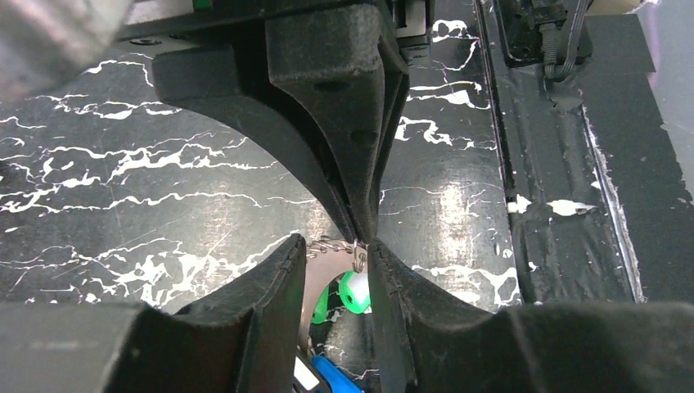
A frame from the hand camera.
Measured in 3D, the distance from the spot at pixel (606, 56) to the spot at pixel (434, 118) is 0.158 m.
From the camera, the spot at pixel (606, 56) is more distant than the spot at pixel (209, 47) by 0.224 m.
Between the spot at pixel (290, 42) and the spot at pixel (147, 173), the lens is nearest to the spot at pixel (290, 42).
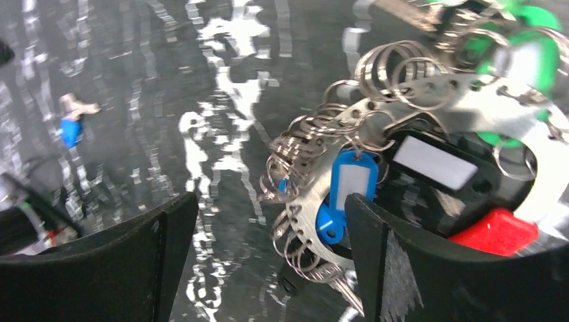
Measured in 3D, the distance from the spot at pixel (533, 263) to the spot at pixel (212, 90) is 0.169 m.
From the camera, the spot at pixel (139, 149) is more distant than the spot at pixel (533, 263) by 0.199 m.
Between the spot at pixel (196, 23) and the spot at pixel (393, 241), the lens is nearest to the spot at pixel (393, 241).
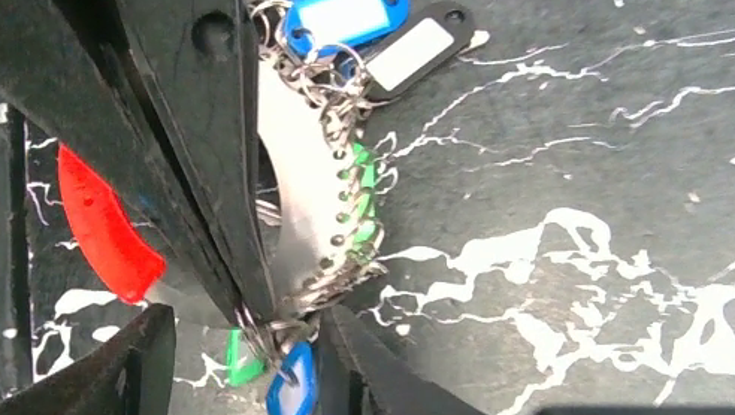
Measured in 3D, the distance from the spot at pixel (390, 367) to the spot at pixel (44, 226) is 0.198 m.
From the camera, the spot at pixel (44, 226) is more distant than the spot at pixel (338, 153) by 0.055 m.
Between the spot at pixel (390, 367) and the spot at pixel (115, 227), the lens is nearest to the spot at pixel (390, 367).
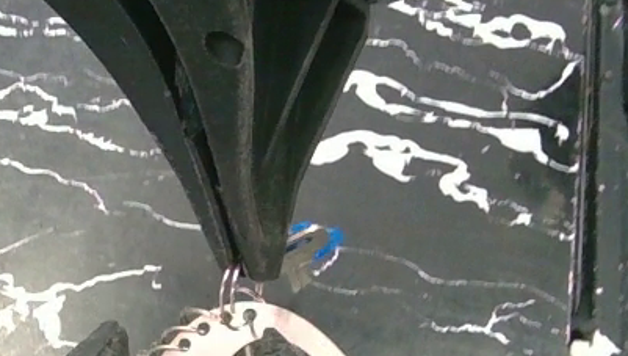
Measured in 3D, the distance from the spot at pixel (221, 190) to the spot at pixel (517, 184) is 0.180 m.
From the camera, the spot at pixel (517, 184) is more distant than the spot at pixel (221, 190) by 0.143 m.
Between the spot at pixel (221, 229) and the spot at pixel (41, 209), the lens is nearest to the spot at pixel (221, 229).
